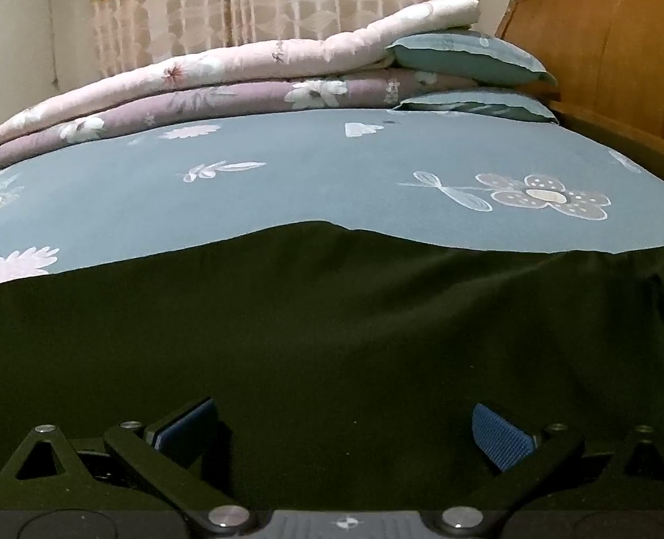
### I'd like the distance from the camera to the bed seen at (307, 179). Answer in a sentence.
In this image, the depth of the bed seen at (307, 179) is roughly 43.2 centimetres.

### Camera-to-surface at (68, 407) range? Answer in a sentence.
From the lens, the surface at (68, 407) is about 15.3 centimetres away.

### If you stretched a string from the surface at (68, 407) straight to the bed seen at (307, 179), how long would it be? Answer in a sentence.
The direct distance between the surface at (68, 407) and the bed seen at (307, 179) works out to 33.9 centimetres.

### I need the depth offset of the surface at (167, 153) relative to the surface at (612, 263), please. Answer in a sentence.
Depth-wise, the surface at (167, 153) exceeds the surface at (612, 263) by 44.8 centimetres.

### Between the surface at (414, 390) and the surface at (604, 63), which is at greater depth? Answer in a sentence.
Measured from the camera, the farther of the surface at (414, 390) and the surface at (604, 63) is the surface at (604, 63).

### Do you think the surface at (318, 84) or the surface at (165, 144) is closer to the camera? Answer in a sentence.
Looking at the surface at (318, 84) and the surface at (165, 144), what sits nearer the lens is the surface at (165, 144).

